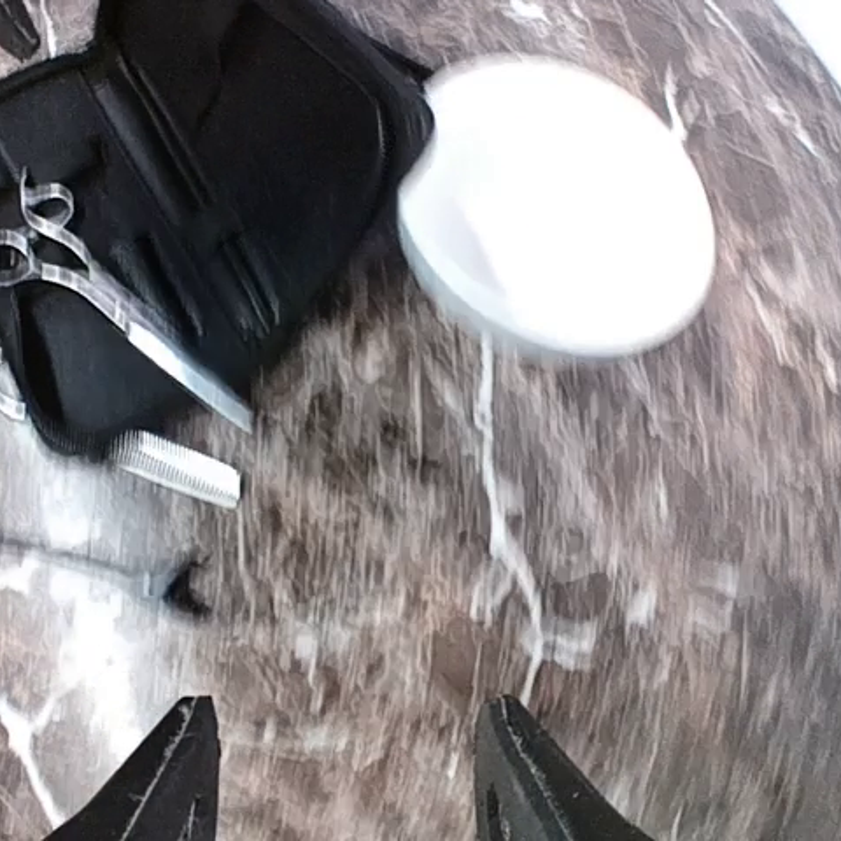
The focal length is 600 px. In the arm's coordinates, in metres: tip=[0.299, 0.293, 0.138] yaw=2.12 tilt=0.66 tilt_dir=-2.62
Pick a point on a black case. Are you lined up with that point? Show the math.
Black case: at (230, 141)
Where the gripper would land if it went straight down: (341, 631)
Gap right in the picture ≈ -0.043 m
Gap up in the picture ≈ 0.185 m
Picture right, in the arm's axes = (cos(yaw), sin(yaw)) = (cos(2.12), sin(2.12)) = (-0.522, 0.853)
Picture up, in the arm's axes = (-sin(yaw), cos(yaw)) = (-0.853, -0.522)
Move = gap right × picture right + gap up × picture up = -0.043 × (-0.522, 0.853) + 0.185 × (-0.853, -0.522) = (-0.135, -0.133) m
New position = tip + move = (0.299, 0.293) + (-0.135, -0.133) = (0.164, 0.160) m
Length of the move = √((-0.135)² + (-0.133)²) = 0.190 m
Lined up (within 0.02 m)? 0.190 ≥ 0.02, so no
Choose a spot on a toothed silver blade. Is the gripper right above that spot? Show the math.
Toothed silver blade: at (156, 459)
Where the gripper would land if it went straight down: (341, 631)
Gap right in the picture ≈ -0.072 m
Gap up in the picture ≈ 0.065 m
Picture right, in the arm's axes = (cos(yaw), sin(yaw)) = (cos(2.12), sin(2.12)) = (-0.522, 0.853)
Picture up, in the arm's axes = (-sin(yaw), cos(yaw)) = (-0.853, -0.522)
Move = gap right × picture right + gap up × picture up = -0.072 × (-0.522, 0.853) + 0.065 × (-0.853, -0.522) = (-0.018, -0.095) m
New position = tip + move = (0.299, 0.293) + (-0.018, -0.095) = (0.281, 0.198) m
Length of the move = √((-0.018)² + (-0.095)²) = 0.097 m
Lined up (within 0.02 m)? 0.097 ≥ 0.02, so no
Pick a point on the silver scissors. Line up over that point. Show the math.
Silver scissors: at (144, 328)
Where the gripper would land if it went straight down: (341, 631)
Gap right in the picture ≈ -0.078 m
Gap up in the picture ≈ 0.117 m
Picture right, in the arm's axes = (cos(yaw), sin(yaw)) = (cos(2.12), sin(2.12)) = (-0.522, 0.853)
Picture up, in the arm's axes = (-sin(yaw), cos(yaw)) = (-0.853, -0.522)
Move = gap right × picture right + gap up × picture up = -0.078 × (-0.522, 0.853) + 0.117 × (-0.853, -0.522) = (-0.059, -0.128) m
New position = tip + move = (0.299, 0.293) + (-0.059, -0.128) = (0.240, 0.165) m
Length of the move = √((-0.059)² + (-0.128)²) = 0.141 m
Lined up to begin with (within 0.02 m)? 0.141 ≥ 0.02, so no
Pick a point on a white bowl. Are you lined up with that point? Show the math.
White bowl: at (558, 226)
Where the gripper would land if it went straight down: (341, 631)
Gap right in the picture ≈ 0.072 m
Gap up in the picture ≈ 0.131 m
Picture right, in the arm's axes = (cos(yaw), sin(yaw)) = (cos(2.12), sin(2.12)) = (-0.522, 0.853)
Picture up, in the arm's axes = (-sin(yaw), cos(yaw)) = (-0.853, -0.522)
Move = gap right × picture right + gap up × picture up = 0.072 × (-0.522, 0.853) + 0.131 × (-0.853, -0.522) = (-0.149, -0.007) m
New position = tip + move = (0.299, 0.293) + (-0.149, -0.007) = (0.150, 0.286) m
Length of the move = √((-0.149)² + (-0.007)²) = 0.149 m
Lined up (within 0.02 m)? 0.149 ≥ 0.02, so no
